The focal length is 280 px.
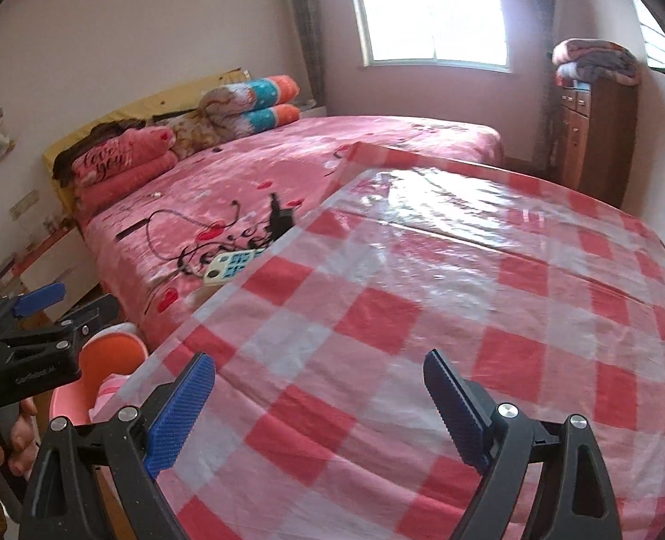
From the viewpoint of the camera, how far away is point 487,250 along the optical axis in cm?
26.8

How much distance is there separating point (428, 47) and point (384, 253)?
9.017 feet

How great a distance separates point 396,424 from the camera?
15.5cm

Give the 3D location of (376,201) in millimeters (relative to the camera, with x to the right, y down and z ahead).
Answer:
(61, -95, 378)

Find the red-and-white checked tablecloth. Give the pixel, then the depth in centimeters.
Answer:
(457, 318), 21.1 centimeters

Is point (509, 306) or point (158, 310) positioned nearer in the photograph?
point (509, 306)

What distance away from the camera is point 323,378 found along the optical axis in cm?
19.0

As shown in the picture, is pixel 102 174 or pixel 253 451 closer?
pixel 253 451

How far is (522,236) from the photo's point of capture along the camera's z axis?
279 mm

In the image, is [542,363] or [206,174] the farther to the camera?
[206,174]

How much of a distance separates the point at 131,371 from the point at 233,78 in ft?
8.29

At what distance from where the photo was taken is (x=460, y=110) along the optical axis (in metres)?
2.03

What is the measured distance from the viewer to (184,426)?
7.7 centimetres

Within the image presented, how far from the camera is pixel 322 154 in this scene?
0.97 metres

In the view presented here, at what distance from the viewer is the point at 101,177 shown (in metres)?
1.05

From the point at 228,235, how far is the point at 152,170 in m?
1.15

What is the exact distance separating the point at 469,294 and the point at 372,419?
0.452ft

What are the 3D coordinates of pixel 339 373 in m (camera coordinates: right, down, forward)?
(0.006, 0.074, 0.191)
